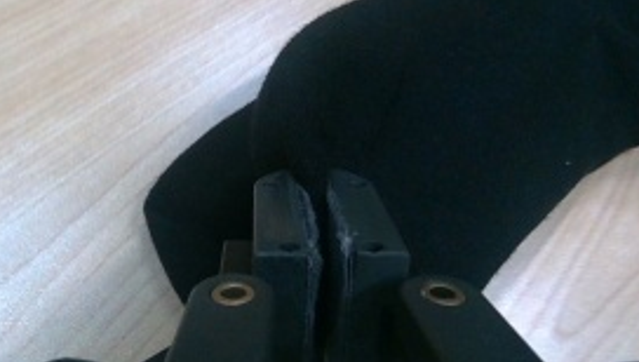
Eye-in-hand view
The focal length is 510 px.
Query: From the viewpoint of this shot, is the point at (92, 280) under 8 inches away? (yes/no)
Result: Yes.
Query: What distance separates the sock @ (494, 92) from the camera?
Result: That's 7.1 inches.
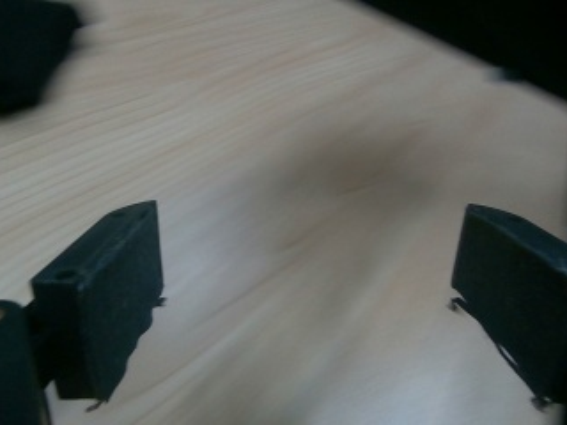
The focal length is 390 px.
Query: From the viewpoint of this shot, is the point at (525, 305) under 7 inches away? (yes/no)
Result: Yes.
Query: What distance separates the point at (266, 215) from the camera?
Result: That's 7.5 inches.
